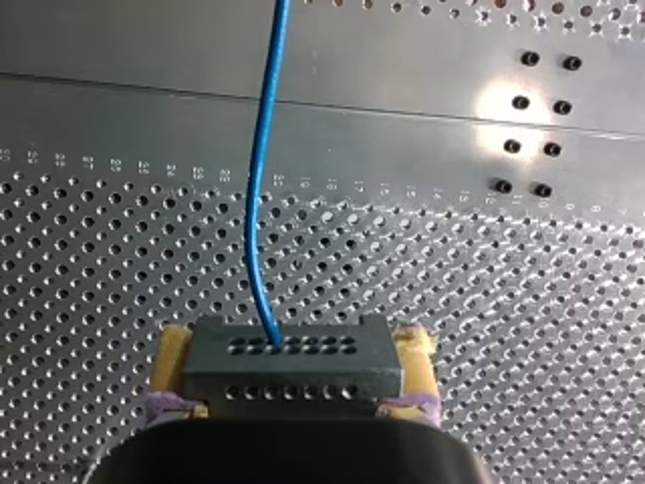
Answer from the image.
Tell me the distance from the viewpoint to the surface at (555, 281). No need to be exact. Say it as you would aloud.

four hundred eighty-nine millimetres

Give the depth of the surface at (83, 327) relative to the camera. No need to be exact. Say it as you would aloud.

four hundred seventy-two millimetres

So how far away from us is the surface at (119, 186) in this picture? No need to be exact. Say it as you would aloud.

four hundred forty-three millimetres

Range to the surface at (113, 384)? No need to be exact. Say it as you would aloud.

four hundred eighty-eight millimetres

